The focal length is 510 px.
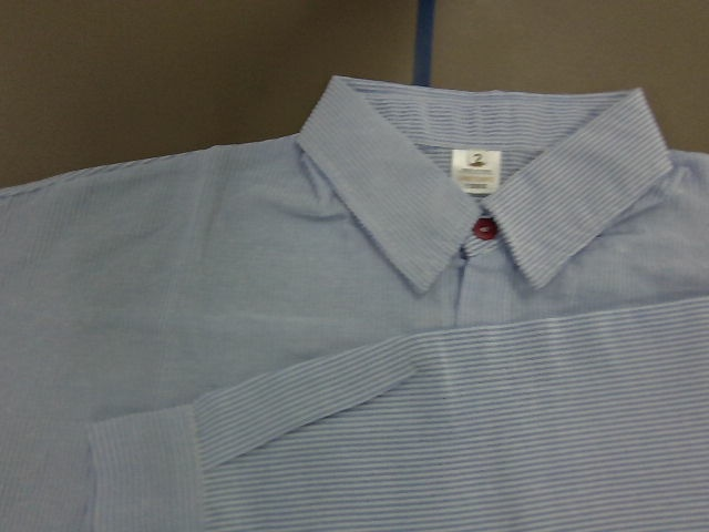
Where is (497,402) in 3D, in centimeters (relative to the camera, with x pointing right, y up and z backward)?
(6.6, -6.5, -23.9)

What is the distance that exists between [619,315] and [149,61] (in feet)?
0.954

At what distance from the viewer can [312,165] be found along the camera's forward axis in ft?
0.897

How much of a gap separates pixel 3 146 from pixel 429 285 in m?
0.244

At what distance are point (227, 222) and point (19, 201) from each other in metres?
0.112

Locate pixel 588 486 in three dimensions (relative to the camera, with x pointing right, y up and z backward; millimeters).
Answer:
(104, -99, -229)

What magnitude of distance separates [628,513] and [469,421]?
0.079 metres

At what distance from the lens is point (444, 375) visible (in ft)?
0.792

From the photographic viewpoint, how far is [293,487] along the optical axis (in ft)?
0.751

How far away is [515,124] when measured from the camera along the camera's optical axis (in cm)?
28.1

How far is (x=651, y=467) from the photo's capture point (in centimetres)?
23.1

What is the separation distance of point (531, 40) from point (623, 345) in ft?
0.590

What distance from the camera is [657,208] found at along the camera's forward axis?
268mm

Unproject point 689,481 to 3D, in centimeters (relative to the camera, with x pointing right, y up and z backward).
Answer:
(15.0, -9.8, -22.9)

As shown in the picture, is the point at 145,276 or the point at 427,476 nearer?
the point at 427,476

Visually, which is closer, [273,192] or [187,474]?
[187,474]

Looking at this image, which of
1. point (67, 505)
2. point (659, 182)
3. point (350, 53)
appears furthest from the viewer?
point (350, 53)

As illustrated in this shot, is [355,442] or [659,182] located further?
[659,182]

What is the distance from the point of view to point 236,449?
23.3cm

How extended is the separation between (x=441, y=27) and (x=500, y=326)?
0.179 m

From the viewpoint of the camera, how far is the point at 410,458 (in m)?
0.233

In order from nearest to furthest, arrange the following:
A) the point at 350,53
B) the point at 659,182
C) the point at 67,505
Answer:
1. the point at 67,505
2. the point at 659,182
3. the point at 350,53

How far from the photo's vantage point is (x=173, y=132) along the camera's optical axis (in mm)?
283
